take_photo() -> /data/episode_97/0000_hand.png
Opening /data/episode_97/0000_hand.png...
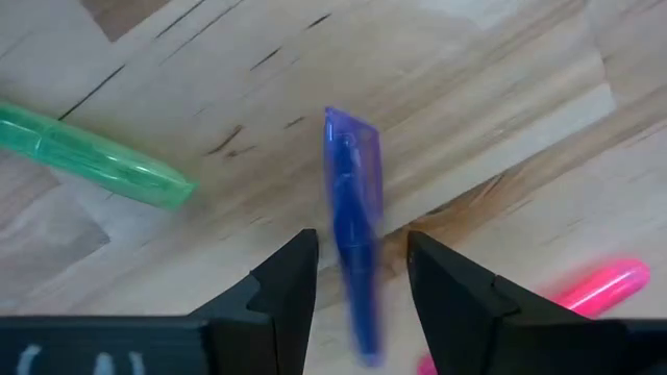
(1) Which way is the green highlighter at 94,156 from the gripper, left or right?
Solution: Left.
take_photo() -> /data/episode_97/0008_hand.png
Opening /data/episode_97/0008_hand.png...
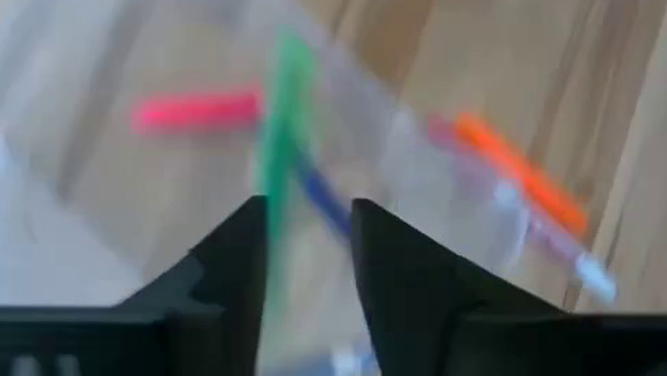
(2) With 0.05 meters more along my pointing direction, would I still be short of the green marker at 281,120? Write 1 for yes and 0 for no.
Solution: 1
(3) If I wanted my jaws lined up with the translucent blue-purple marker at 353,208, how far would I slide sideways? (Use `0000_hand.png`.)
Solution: 0.006 meters to the left.
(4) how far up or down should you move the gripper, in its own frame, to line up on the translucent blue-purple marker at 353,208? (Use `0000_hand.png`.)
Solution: 0.020 meters up.
